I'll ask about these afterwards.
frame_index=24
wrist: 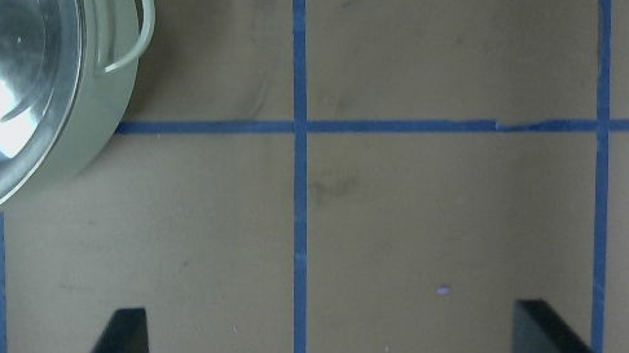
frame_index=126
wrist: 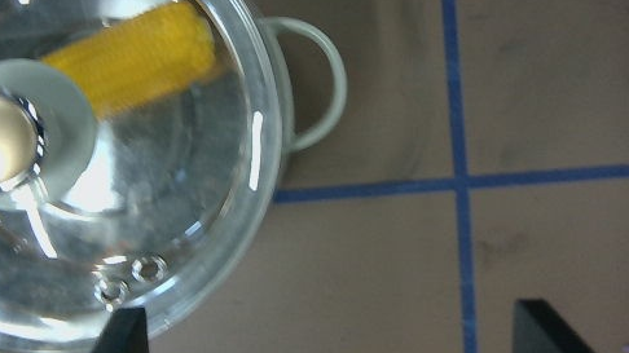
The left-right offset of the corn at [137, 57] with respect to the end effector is 9.4 cm left.
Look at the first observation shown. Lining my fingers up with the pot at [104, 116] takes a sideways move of 12.9 cm left.
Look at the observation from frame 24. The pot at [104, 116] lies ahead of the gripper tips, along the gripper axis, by 23.6 cm.
